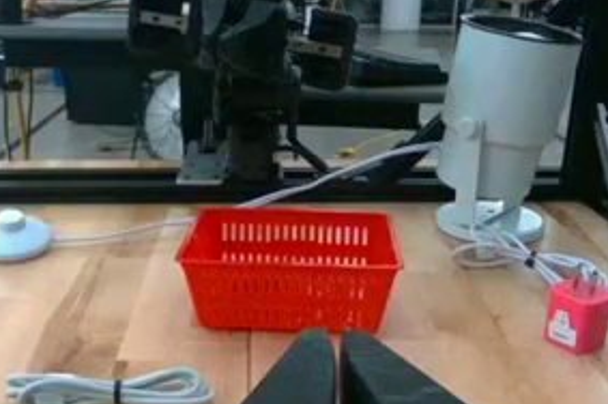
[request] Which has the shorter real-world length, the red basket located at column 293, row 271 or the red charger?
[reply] The red charger
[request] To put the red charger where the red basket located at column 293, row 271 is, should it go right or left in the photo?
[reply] Left
